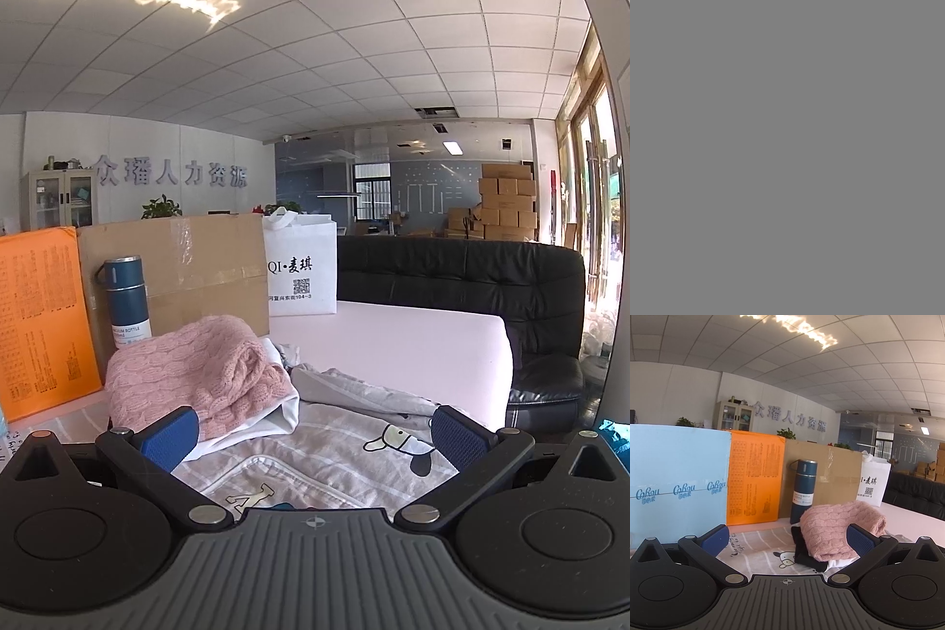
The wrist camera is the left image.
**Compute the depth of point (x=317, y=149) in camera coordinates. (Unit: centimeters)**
About 591.1 cm

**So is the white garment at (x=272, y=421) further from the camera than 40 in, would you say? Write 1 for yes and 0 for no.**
0

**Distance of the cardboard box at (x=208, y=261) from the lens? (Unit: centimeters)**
About 69.3 cm

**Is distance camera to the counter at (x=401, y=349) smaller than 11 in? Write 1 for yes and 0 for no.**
0

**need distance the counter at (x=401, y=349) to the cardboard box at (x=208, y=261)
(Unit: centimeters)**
About 41.7 cm

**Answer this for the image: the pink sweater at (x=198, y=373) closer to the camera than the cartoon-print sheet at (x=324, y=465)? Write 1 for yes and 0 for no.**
0

